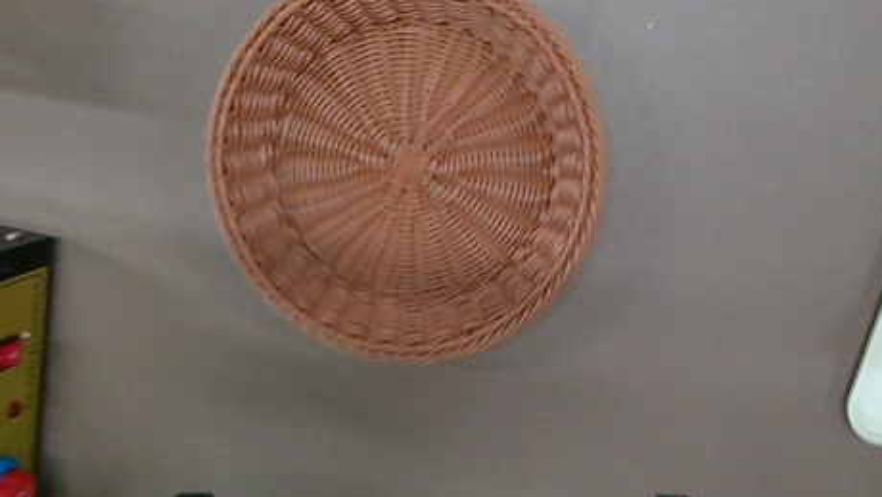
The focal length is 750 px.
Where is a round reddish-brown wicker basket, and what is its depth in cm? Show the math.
Location: (407, 148)
Endpoints: (208, 160), (604, 160)
Apparent size = 604 - 208 = 396 px
Actual size: about 29.3 cm
Depth = focal length * actual size / apparent size = 750 * 29.3 / 396 = 55.5 cm
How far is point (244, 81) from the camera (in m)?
0.54
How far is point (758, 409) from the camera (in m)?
0.63
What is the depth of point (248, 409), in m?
0.65
